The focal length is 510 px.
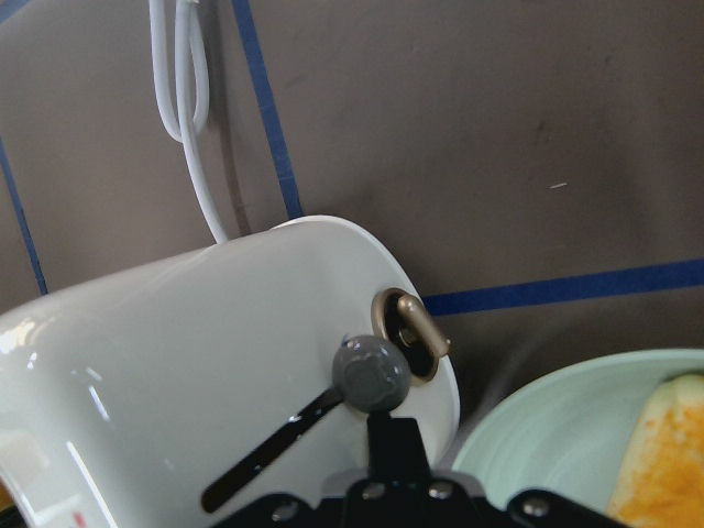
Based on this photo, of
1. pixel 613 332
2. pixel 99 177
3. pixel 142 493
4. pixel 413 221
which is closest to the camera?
pixel 142 493

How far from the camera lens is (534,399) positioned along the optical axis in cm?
20.3

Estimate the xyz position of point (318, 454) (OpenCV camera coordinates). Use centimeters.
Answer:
(-1.0, 5.6, 14.9)

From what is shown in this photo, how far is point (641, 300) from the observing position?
0.642 ft

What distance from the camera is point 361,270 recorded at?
0.688 ft

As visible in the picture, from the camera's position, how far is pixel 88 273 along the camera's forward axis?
358mm

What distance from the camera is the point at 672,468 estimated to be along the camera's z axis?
16.8cm

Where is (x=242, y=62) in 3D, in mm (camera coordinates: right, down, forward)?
(-57, -102, 259)

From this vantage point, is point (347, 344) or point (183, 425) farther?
point (347, 344)

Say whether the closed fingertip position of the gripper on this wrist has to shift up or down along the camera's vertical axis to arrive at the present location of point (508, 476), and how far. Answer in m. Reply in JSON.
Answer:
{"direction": "down", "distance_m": 0.038}

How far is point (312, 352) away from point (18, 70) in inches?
12.71

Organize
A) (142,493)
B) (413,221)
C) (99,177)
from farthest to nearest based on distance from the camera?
(99,177), (413,221), (142,493)

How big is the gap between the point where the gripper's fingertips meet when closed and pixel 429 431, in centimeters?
5.0

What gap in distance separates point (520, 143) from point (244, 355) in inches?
5.35

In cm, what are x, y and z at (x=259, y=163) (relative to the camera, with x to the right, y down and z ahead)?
(-5.0, -5.3, 26.7)

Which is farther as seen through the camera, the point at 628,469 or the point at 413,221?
the point at 413,221

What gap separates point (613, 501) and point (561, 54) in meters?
0.167

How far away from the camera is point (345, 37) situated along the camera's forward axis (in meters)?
0.230

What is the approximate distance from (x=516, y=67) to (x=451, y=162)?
44 mm

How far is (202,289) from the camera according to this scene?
5.95 inches

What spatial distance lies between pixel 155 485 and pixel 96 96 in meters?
0.276

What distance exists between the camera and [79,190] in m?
0.342

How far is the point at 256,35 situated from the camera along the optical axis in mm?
252

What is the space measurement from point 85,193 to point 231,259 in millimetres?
226

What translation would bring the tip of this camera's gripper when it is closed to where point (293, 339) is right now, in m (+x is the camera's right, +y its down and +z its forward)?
(-0.031, -0.034, 0.004)

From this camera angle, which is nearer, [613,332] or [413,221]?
[613,332]

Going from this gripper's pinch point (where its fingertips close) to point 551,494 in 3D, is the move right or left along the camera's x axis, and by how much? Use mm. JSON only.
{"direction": "right", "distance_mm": 30}
